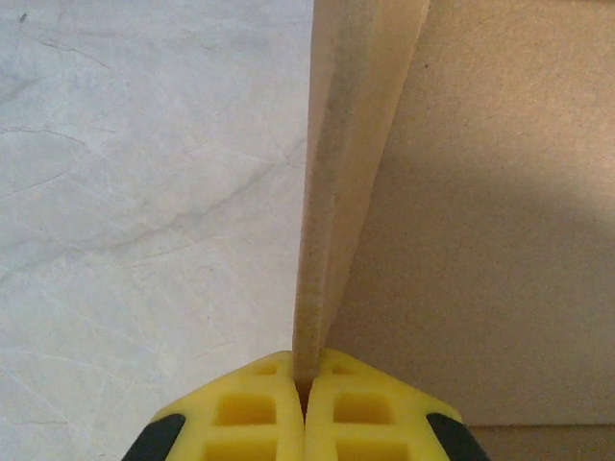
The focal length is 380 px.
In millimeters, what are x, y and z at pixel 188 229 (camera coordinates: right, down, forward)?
(-62, -2, 208)

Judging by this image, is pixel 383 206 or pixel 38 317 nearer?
pixel 383 206

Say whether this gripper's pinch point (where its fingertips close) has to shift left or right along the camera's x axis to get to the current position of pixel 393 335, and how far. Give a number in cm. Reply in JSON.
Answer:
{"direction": "right", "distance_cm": 3.0}

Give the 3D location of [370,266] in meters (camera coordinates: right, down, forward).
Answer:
(0.022, 0.011, 0.122)

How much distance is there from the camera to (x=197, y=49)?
0.801 feet

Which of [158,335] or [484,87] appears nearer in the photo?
[484,87]

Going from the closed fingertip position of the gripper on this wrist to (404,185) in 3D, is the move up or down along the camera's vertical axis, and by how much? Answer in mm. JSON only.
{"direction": "up", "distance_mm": 49}

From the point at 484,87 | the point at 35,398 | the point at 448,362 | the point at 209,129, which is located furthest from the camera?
the point at 209,129

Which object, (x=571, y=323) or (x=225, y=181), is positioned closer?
(x=571, y=323)

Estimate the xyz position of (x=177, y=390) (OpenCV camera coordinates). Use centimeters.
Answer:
(-6.1, 7.7, 18.3)

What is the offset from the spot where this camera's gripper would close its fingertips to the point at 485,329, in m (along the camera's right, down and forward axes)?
(0.062, -0.002, 0.035)

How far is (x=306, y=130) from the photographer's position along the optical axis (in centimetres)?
23.1

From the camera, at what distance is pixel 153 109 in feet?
0.751

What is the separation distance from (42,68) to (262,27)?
14.1 centimetres

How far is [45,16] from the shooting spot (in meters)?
0.244

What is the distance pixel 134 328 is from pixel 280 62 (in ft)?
0.600

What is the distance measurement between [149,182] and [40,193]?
0.059 m

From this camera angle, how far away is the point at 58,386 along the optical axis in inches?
7.09

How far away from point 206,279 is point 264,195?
2.24 inches

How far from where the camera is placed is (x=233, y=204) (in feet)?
0.701

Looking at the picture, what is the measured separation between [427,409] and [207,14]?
27.3 centimetres

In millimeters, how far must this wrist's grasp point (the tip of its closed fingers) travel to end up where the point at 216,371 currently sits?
109

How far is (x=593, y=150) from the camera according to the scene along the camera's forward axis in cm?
11.5

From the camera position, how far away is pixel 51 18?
244mm

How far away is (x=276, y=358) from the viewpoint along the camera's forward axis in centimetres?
8.5

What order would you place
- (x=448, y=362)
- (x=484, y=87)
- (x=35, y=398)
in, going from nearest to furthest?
(x=484, y=87) → (x=448, y=362) → (x=35, y=398)

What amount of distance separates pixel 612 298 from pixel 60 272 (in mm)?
243
